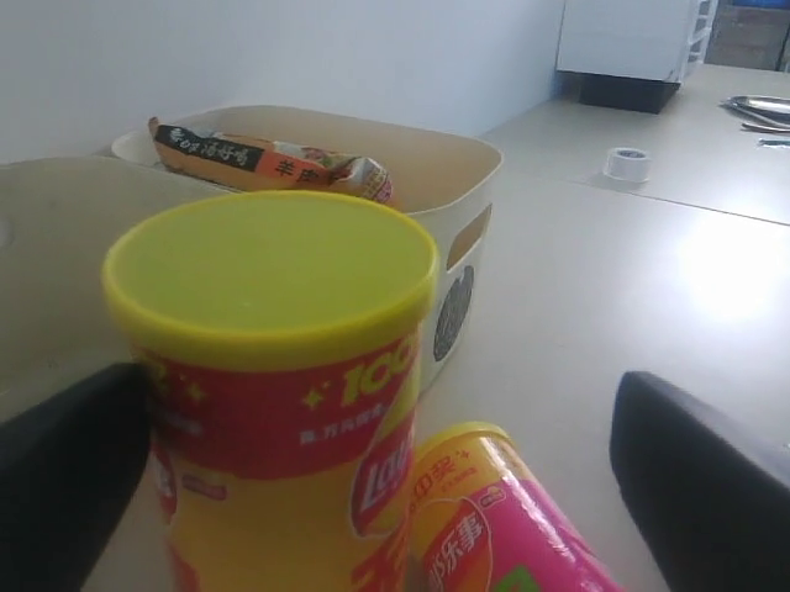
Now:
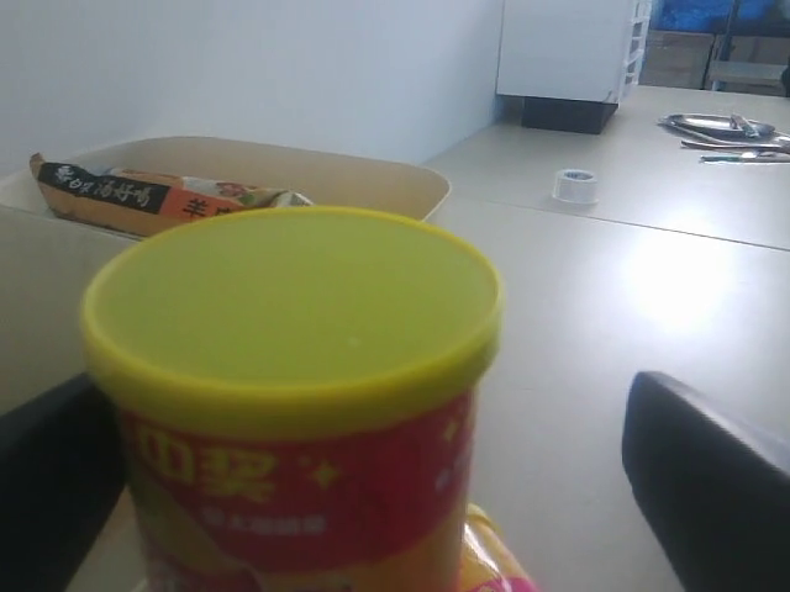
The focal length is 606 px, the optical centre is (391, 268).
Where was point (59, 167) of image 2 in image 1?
[172, 129]
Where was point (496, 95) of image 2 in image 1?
[556, 71]
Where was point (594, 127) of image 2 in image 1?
[653, 106]
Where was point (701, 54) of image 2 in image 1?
[779, 32]
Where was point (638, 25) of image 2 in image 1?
[706, 3]
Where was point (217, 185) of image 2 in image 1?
[303, 149]
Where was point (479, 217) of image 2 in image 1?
[530, 191]
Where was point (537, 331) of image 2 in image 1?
[577, 297]
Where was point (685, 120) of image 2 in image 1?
[749, 102]
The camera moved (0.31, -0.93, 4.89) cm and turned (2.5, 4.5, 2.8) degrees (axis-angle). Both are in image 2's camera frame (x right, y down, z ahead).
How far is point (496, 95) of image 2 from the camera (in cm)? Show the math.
In image 1: (556, 71)
Lens distortion: small
With the camera's turn undone = (556, 71) rotated by (-2.5, -4.5, -2.8) degrees = (495, 97)
Disparity in y = 97 - 95 = 2 px, too small to triangulate
Depth: about 122.1 cm
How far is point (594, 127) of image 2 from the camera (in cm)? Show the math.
In image 1: (653, 106)
Lens distortion: small
With the camera's turn undone = (653, 106) rotated by (-2.5, -4.5, -2.8) degrees = (589, 127)
Disparity in x = 589 - 594 = -5 px, too small to triangulate
Depth: about 118.6 cm
